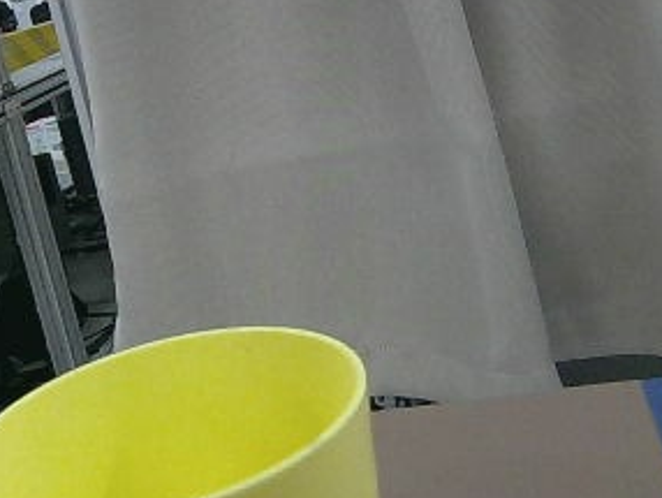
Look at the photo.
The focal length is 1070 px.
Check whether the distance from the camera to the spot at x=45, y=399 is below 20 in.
yes

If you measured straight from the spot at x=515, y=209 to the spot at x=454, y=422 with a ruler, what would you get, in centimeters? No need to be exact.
Approximately 51 cm.

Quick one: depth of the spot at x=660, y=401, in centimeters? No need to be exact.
Close to 36 cm.

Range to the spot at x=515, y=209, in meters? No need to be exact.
Roughly 0.87 m from the viewpoint.

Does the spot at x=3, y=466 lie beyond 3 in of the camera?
yes

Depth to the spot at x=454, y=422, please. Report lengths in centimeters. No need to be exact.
Estimated at 38 cm.

